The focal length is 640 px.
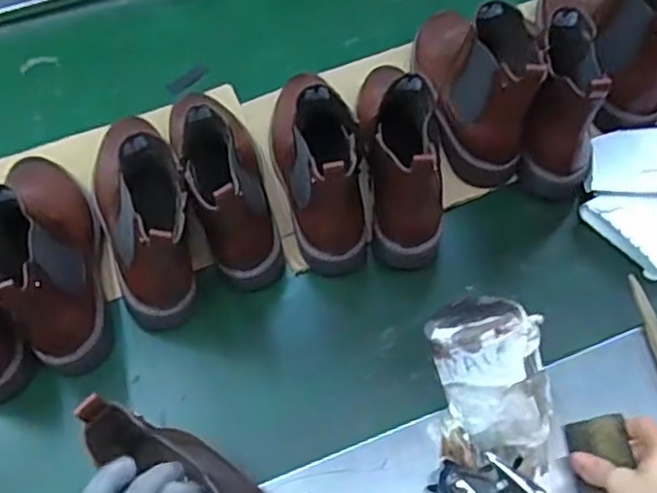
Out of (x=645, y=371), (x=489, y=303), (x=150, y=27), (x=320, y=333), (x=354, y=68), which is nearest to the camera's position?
(x=489, y=303)

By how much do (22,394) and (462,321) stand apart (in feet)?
1.494

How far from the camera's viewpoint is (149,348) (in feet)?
2.238

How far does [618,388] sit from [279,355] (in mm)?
330

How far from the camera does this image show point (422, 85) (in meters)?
0.637

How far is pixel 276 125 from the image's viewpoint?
0.771 metres

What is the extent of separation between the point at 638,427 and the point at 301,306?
34.7cm

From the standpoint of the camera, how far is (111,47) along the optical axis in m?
0.920

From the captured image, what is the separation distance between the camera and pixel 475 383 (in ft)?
1.661

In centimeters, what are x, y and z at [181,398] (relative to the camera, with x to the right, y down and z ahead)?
(-14.9, 15.4, 65.0)

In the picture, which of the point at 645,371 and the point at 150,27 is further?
the point at 150,27

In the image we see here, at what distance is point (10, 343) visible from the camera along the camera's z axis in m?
0.605

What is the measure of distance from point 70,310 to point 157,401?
125mm

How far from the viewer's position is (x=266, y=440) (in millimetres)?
622

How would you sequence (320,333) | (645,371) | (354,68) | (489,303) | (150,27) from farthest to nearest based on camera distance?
(150,27) → (354,68) → (320,333) → (645,371) → (489,303)

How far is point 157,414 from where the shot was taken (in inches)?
24.80

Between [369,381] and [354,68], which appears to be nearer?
[369,381]

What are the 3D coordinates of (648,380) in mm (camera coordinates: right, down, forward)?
(299, 126, 606)

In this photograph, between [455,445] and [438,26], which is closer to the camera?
[455,445]

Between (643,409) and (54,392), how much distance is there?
56.9cm

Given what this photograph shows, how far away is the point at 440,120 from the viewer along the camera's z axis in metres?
0.764

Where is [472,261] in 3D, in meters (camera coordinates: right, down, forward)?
(0.161, 0.017, 0.726)
